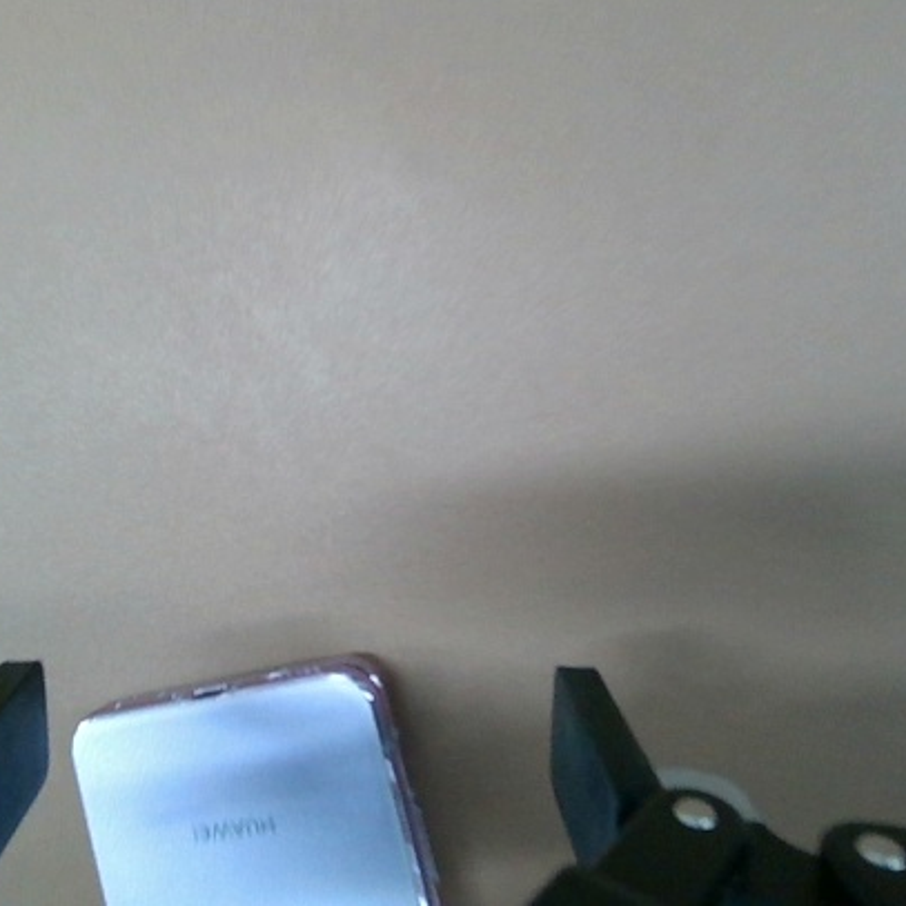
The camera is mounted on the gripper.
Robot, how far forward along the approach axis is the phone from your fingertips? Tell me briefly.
The phone: 16 mm.
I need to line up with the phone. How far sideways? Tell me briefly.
13 mm to the left, roughly.
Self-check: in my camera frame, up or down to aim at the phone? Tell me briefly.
That's a move down.
